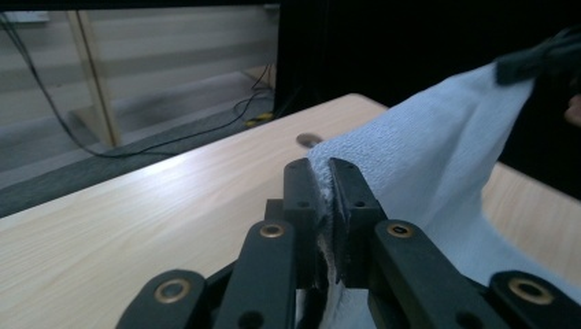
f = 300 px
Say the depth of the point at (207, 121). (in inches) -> The camera is 69.6 in from the point at (207, 121).
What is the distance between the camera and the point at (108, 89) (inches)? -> Looks like 51.5 in.
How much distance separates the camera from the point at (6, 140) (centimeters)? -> I'd say 119.9 cm.
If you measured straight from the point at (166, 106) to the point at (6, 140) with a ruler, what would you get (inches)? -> Estimated: 30.2 in.
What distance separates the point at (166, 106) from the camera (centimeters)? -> Depth: 179.9 cm.
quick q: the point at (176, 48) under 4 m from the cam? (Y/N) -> Y
